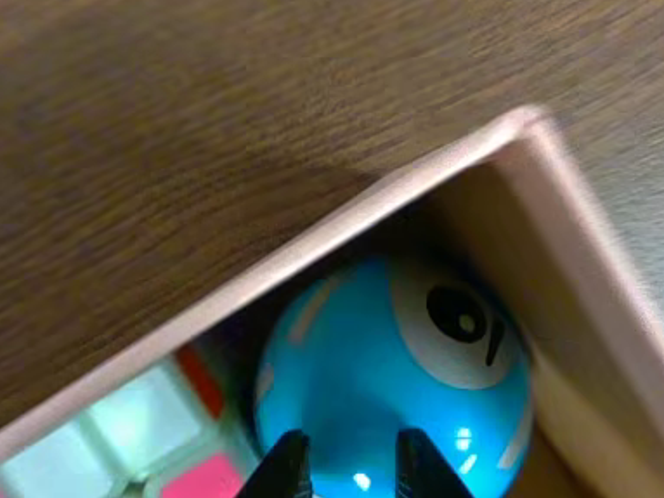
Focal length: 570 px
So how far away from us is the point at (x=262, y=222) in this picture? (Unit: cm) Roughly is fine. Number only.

16

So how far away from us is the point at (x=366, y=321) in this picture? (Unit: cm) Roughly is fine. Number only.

11

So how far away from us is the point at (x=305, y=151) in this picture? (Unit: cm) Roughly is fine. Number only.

16

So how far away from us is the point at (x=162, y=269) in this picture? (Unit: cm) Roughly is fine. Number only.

16

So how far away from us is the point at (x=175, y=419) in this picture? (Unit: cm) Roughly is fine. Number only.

10

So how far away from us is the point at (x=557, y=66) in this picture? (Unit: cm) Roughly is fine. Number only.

16

